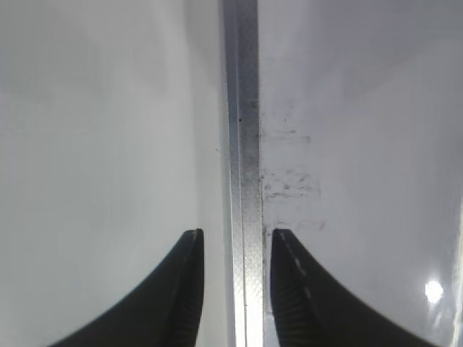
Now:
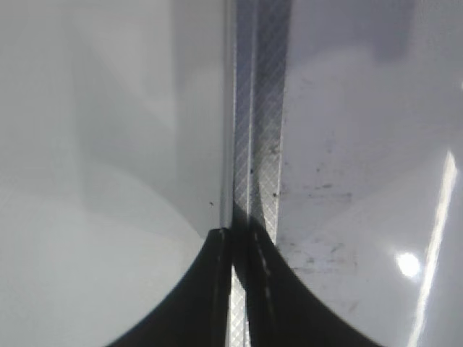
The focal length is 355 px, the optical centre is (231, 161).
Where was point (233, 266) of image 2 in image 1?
[231, 190]
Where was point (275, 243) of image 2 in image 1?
[260, 173]
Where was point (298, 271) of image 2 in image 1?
[278, 195]
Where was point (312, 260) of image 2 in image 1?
[287, 187]
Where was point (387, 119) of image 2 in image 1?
[329, 83]
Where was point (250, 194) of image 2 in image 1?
[240, 136]
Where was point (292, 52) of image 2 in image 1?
[261, 40]
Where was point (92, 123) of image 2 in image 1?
[138, 89]
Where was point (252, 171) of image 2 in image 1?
[240, 120]
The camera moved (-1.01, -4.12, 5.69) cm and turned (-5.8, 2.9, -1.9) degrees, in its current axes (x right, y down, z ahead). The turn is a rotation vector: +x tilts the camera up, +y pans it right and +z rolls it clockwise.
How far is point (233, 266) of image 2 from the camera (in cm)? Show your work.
In image 1: (231, 190)
Lens distortion: small
With the camera's turn undone = (231, 190) rotated by (5.8, -2.9, 1.9) degrees = (213, 154)
Shift in y = 154 - 266 = -112 px
Pixels from centre = 154 - 161 = -7 px
Depth = (focal length · move down - pixels from centre · move ahead) / shift = (355 · (-4.12) - (-7) · 5.69) / (-112) = (-1462.6 - (-39.83)) / (-112) = -1422.77 / (-112) = 12.7 cm
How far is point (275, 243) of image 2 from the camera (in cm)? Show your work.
In image 1: (260, 173)
Lens distortion: small
With the camera's turn undone = (260, 173) rotated by (5.8, -2.9, 1.9) degrees = (242, 138)
Shift in y = 138 - 243 = -105 px
Pixels from centre = 138 - 161 = -23 px
Depth = (focal length · move down - pixels from centre · move ahead) / shift = (355 · (-4.12) - (-23) · 5.69) / (-105) = (-1462.6 - (-130.87)) / (-105) = -1331.73 / (-105) = 12.7 cm
